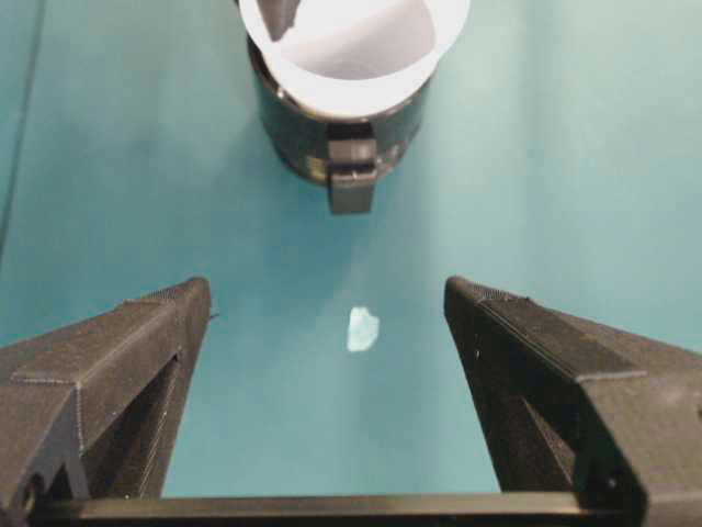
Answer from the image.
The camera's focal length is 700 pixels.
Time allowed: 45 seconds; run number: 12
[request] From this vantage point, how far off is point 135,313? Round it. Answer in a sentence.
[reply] Looking through the camera, point 135,313 is about 13cm away.
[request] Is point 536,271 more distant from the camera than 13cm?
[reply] Yes
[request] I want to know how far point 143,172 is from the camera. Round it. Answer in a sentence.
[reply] The distance between the lens and point 143,172 is 31cm.
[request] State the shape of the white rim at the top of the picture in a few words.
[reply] Round, cut off at the top
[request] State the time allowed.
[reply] 45 seconds
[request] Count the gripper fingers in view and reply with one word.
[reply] Two
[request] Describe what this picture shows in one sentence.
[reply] A dark, cup-like object with a white rim sits on a teal surface with a small pale patch, seen between two dark gripper fingers.
